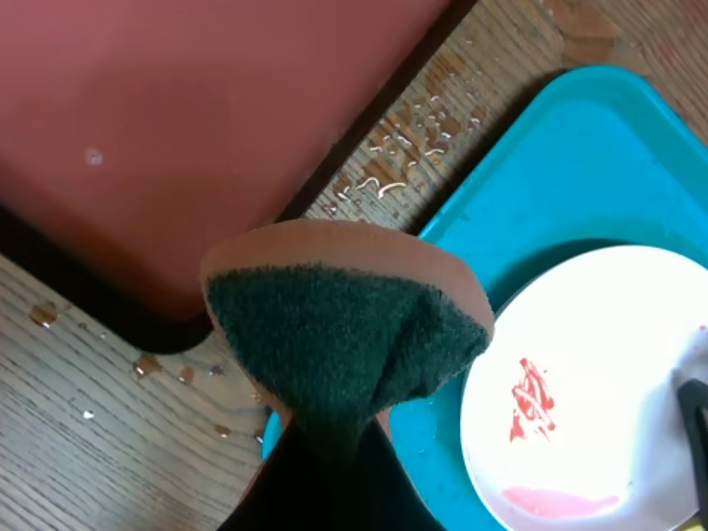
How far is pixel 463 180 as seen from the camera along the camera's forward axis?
0.26 meters

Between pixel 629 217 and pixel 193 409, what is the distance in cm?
27.3

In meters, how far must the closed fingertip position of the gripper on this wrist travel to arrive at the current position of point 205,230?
0.17

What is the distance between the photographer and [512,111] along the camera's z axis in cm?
27.0

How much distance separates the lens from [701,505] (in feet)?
0.89

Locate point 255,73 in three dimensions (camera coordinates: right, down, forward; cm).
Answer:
(-4.9, -9.5, 23.4)

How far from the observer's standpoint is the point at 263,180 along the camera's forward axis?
0.24 meters

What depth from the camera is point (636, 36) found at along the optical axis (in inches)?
10.95

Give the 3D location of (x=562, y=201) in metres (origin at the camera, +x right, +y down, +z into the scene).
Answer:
(0.119, -0.037, 0.279)

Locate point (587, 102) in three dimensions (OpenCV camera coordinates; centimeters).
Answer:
(13.0, -9.1, 27.2)

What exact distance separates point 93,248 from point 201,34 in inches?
4.57

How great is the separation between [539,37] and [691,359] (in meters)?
0.22

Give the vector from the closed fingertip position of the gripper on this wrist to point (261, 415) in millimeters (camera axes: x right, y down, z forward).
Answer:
(-47, 50, 171)

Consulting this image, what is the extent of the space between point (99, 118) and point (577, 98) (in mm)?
250

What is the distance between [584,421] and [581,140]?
168 millimetres

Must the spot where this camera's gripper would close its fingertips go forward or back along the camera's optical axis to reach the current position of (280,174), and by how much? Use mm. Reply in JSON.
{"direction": "forward", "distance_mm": 147}

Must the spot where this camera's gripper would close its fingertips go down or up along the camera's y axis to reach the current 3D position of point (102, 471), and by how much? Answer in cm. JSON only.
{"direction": "down", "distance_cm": 7.8}

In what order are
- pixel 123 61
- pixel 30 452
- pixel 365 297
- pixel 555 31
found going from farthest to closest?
pixel 555 31 > pixel 30 452 > pixel 123 61 > pixel 365 297

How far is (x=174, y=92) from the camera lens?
0.23 metres

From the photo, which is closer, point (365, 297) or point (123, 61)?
point (365, 297)

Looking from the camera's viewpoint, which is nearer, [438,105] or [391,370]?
[391,370]

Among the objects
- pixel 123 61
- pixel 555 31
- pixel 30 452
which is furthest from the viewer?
pixel 555 31

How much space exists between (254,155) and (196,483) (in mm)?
183

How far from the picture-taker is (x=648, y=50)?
0.28m

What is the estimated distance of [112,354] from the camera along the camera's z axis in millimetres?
246

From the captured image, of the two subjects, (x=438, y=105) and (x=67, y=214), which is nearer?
(x=67, y=214)

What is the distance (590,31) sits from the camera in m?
0.27
